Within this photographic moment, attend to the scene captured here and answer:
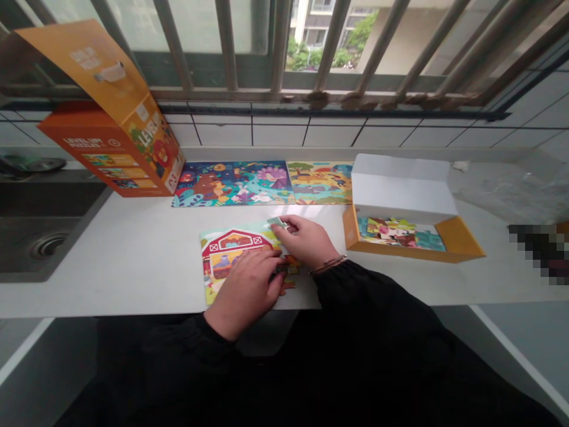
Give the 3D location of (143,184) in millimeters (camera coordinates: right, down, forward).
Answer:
(-322, -88, 402)

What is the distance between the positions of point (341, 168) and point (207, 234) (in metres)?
0.479

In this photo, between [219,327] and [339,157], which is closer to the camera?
[219,327]

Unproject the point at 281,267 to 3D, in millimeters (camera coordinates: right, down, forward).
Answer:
(-7, 136, 359)

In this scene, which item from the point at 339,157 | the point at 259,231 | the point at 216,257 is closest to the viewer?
the point at 216,257

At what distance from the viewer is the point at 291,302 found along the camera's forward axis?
0.324m

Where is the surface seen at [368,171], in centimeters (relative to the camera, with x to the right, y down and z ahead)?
(19.2, -13.1, 46.6)

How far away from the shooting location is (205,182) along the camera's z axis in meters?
0.510

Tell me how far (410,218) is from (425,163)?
177 millimetres

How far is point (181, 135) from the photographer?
501mm

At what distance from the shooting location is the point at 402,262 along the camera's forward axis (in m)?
0.407

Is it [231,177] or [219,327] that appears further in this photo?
[231,177]

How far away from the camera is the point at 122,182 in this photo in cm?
39.1

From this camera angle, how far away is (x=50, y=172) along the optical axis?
0.483 m

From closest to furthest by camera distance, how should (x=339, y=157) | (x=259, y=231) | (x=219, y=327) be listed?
(x=219, y=327) < (x=259, y=231) < (x=339, y=157)

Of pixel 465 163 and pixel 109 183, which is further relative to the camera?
pixel 465 163

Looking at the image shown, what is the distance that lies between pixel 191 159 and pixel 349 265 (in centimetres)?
57.1

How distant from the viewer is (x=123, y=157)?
0.332m

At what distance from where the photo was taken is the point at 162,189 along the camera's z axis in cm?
42.6

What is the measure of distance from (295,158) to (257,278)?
0.493 m

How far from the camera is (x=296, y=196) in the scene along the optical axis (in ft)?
1.660

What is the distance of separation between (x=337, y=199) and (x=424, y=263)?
253mm

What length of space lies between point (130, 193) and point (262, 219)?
0.339 m
